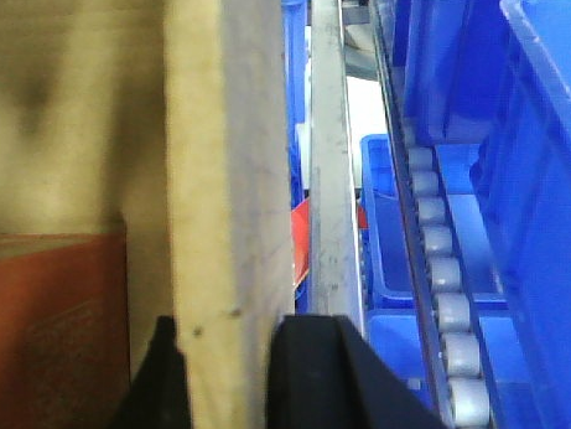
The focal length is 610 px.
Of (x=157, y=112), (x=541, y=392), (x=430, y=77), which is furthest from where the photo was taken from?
(x=430, y=77)

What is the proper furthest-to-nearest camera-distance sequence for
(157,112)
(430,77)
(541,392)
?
(430,77) → (541,392) → (157,112)

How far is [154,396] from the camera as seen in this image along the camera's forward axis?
0.278 ft

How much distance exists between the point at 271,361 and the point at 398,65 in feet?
2.028

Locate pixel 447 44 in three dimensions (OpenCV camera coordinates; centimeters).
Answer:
(13.5, -14.2, 51.7)

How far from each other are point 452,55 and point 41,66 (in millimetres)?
369

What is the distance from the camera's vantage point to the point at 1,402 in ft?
0.530

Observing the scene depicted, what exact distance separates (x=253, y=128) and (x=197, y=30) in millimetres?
23

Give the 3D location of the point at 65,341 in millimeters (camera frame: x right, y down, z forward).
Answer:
(-74, 43, 204)

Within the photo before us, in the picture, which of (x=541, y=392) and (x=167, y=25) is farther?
(x=541, y=392)

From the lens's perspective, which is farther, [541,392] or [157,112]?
[541,392]

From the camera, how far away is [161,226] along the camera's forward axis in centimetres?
25.8

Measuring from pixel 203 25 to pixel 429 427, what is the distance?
0.057m

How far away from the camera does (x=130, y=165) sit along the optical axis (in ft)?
0.860

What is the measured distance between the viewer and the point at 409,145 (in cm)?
60.5

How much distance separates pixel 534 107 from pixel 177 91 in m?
0.377

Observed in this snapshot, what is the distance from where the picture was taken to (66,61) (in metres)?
0.261

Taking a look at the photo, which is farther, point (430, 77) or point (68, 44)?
point (430, 77)

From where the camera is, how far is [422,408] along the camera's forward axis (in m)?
0.084

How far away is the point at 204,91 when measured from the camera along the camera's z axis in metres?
0.072

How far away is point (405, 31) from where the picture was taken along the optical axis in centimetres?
61.6

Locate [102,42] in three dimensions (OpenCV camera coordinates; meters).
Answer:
(-0.080, -0.075, 0.261)

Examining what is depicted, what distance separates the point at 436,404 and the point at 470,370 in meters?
0.038
